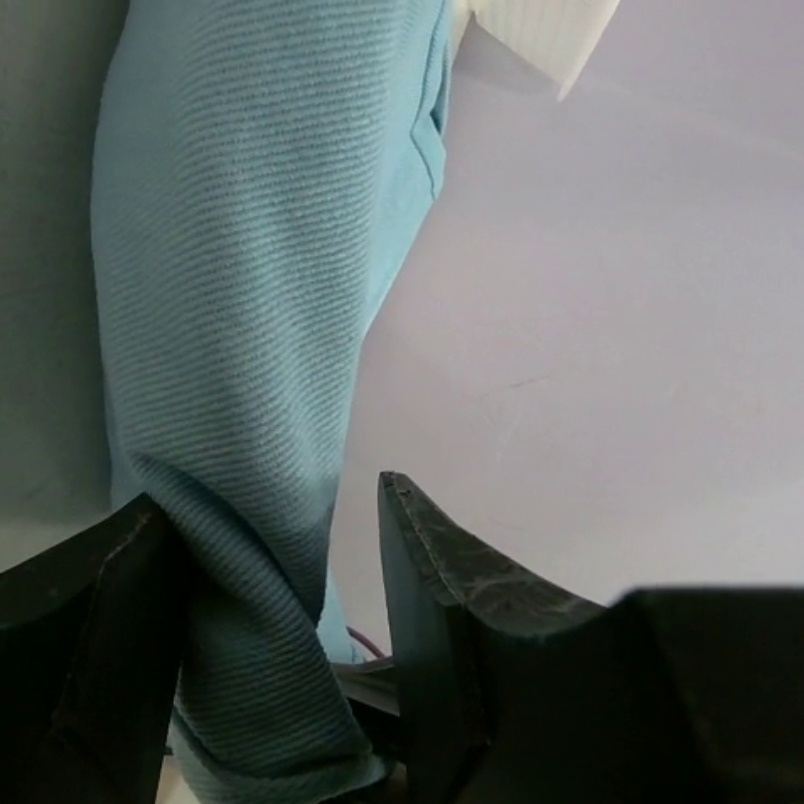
### How far forward is the cloth @ (270, 159), measured from the fingertips along where the gripper points?
1.9 cm in the pointing direction.

